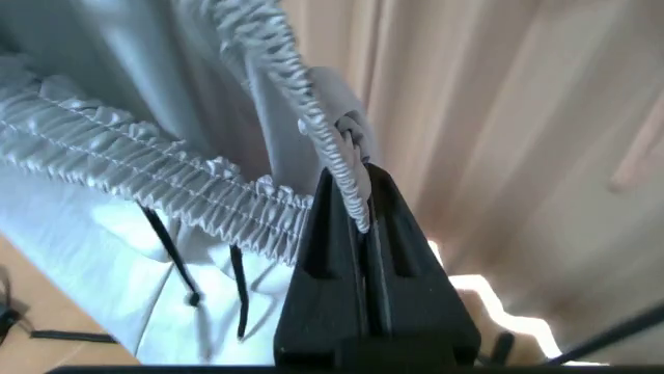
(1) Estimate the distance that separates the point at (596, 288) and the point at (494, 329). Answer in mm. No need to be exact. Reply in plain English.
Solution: roughly 273 millimeters
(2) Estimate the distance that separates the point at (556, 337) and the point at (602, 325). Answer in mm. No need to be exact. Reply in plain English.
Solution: roughly 128 millimeters
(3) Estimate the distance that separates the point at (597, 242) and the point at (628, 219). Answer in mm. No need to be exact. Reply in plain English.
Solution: roughly 76 millimeters
